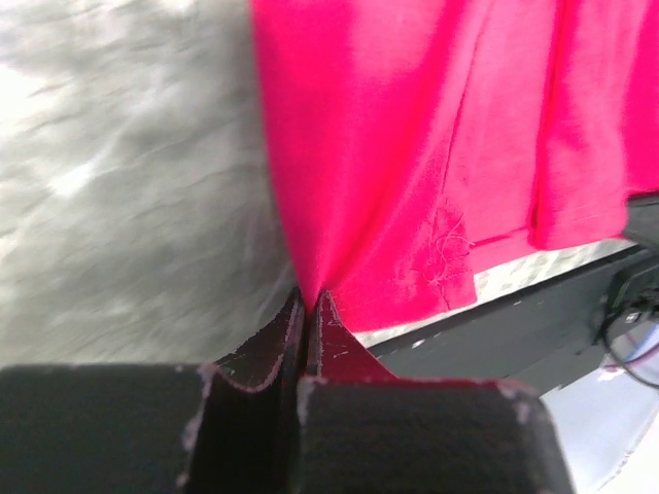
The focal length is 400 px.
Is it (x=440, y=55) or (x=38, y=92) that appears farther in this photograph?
(x=440, y=55)

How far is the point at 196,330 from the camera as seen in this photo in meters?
0.137

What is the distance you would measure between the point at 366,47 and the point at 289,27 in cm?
2.5

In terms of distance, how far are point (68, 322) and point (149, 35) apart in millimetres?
80

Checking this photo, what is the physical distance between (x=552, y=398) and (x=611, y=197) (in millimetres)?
227

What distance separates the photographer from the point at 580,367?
34.9 centimetres

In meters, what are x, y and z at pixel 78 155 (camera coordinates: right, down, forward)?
(-0.061, -0.023, 0.097)

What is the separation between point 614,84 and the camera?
6.93 inches

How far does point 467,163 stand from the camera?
0.160 meters

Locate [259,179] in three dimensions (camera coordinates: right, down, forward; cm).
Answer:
(-2.1, -2.2, 12.4)

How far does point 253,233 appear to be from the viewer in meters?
0.132

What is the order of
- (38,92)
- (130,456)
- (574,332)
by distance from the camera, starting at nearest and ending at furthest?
(130,456)
(38,92)
(574,332)

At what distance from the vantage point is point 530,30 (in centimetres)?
14.8

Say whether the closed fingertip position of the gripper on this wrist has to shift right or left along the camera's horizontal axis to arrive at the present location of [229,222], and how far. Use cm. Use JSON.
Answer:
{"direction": "left", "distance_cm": 2.5}

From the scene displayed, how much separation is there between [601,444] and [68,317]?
2.188ft

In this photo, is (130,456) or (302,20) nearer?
(130,456)

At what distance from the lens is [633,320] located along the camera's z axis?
1.129 ft

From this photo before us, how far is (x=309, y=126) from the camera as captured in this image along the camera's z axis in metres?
0.119

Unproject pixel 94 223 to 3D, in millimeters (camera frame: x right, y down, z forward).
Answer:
(-62, -7, 106)

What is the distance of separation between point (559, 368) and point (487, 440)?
0.350m

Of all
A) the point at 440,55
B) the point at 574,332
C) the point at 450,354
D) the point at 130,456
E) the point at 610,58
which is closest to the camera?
the point at 130,456

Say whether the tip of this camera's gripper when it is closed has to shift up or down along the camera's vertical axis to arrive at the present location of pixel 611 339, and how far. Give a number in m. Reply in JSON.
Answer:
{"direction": "down", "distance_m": 0.058}

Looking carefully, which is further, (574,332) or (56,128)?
(574,332)

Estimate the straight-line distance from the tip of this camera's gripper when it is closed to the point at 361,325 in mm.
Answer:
27

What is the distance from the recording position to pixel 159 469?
2.9cm

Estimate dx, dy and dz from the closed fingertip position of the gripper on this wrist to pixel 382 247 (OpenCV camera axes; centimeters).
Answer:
(2.6, -1.8, 0.3)

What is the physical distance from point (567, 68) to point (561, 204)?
2.34 inches
